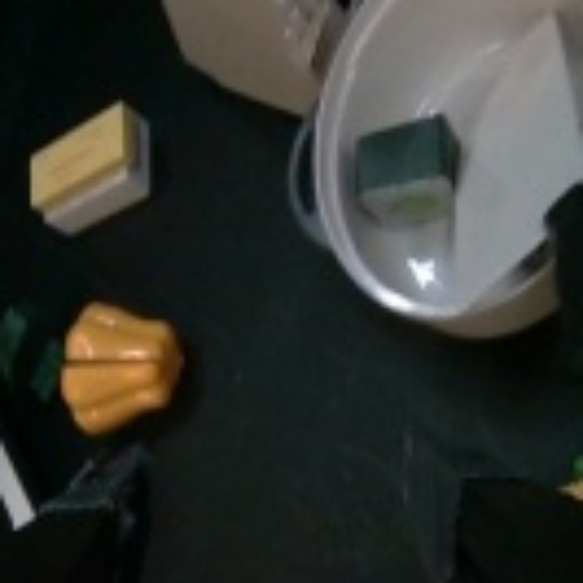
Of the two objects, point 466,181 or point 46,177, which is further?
point 46,177

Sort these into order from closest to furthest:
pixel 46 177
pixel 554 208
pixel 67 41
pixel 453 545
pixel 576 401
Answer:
1. pixel 453 545
2. pixel 554 208
3. pixel 576 401
4. pixel 46 177
5. pixel 67 41

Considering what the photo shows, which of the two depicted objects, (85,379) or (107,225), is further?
(107,225)

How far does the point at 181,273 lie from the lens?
1.252ft

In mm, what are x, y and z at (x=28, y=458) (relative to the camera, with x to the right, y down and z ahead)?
(-163, 77, 410)

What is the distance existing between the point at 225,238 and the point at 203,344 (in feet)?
0.143

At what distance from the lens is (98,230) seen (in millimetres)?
423

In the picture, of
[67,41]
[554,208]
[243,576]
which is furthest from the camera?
[67,41]

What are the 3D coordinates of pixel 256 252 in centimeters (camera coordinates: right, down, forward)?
(-1.9, -1.5, 35.8)

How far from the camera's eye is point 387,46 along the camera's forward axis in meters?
0.287

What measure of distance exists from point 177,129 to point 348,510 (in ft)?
0.646

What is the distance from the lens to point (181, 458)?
0.359 meters

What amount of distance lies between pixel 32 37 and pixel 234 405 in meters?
0.279

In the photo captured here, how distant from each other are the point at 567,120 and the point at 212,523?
8.31 inches

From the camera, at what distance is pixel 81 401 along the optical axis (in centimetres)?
34.8

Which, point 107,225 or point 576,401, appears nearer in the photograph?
point 576,401

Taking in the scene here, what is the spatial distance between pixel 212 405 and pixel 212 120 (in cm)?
12.1

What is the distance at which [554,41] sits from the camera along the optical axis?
26.6 centimetres

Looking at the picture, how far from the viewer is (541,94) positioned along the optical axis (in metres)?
0.259

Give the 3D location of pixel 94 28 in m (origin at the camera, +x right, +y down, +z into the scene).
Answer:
(-0.131, -0.130, 0.462)

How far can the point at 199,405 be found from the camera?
0.358 metres

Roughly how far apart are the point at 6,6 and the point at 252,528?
366 mm

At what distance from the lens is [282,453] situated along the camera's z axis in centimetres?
32.8
